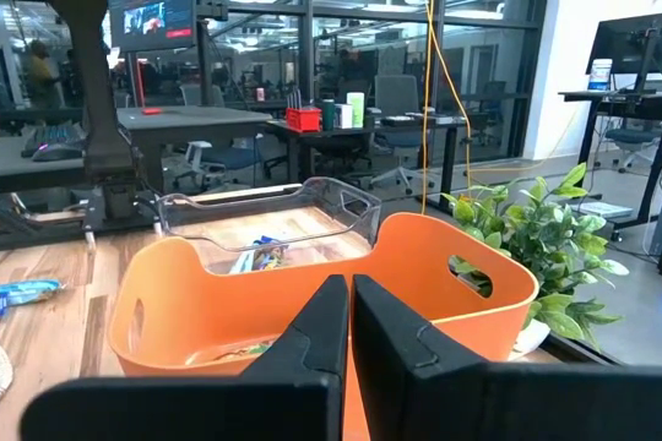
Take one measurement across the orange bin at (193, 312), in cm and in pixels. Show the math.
Actual span: about 27.9 cm
Edges: (117, 304), (536, 282)
Span in the image = sqrt((536 - 117)^2 + (304 - 282)^2) = 420 px
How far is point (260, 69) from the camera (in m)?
3.751
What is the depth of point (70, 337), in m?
0.413
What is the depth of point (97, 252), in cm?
63.4
